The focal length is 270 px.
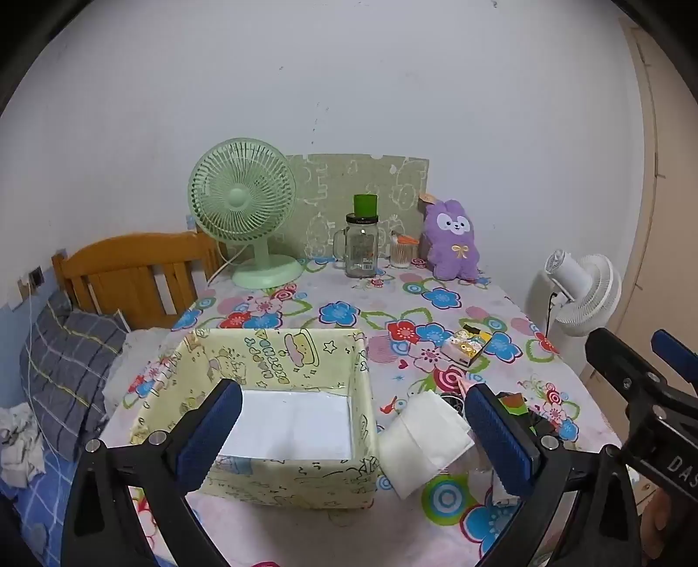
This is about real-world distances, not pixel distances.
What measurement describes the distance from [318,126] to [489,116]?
47.5 cm

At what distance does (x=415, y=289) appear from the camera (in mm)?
571

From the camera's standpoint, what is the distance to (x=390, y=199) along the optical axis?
668 mm

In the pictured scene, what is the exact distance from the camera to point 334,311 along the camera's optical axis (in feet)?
1.619

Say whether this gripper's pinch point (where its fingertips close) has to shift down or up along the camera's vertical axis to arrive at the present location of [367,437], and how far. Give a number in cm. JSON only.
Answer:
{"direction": "down", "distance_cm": 5.6}

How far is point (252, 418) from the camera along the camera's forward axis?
27.3 centimetres

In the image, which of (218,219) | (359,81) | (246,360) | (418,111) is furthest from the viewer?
(418,111)

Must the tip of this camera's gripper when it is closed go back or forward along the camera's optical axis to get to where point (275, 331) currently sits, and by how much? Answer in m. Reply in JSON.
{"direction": "forward", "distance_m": 0.142}

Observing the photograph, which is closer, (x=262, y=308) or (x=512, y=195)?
(x=262, y=308)

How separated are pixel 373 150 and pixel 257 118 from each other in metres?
0.316

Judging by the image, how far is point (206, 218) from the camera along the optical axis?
0.450 meters

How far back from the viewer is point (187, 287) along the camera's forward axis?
72.7 centimetres

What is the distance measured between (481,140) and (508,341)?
1.819ft

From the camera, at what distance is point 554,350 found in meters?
0.382

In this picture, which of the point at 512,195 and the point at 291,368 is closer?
the point at 291,368

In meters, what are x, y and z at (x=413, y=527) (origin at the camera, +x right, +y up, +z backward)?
(0.056, -0.199, -0.174)

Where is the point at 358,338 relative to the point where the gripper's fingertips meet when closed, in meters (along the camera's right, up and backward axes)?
(0.007, 0.001, -0.136)

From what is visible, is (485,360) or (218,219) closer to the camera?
(485,360)

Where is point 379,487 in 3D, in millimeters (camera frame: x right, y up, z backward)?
(27, -176, -215)

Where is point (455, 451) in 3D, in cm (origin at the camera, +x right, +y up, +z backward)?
(8.9, -12.5, -19.2)

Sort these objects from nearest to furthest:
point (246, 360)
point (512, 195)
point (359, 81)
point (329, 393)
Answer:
1. point (246, 360)
2. point (329, 393)
3. point (359, 81)
4. point (512, 195)

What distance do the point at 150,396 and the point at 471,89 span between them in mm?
896

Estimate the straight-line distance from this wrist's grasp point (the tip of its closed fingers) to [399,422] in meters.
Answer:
0.134

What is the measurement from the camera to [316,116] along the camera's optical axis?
548 mm

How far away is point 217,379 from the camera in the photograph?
294mm

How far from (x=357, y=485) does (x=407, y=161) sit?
69.3cm

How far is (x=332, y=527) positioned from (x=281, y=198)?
1.658 ft
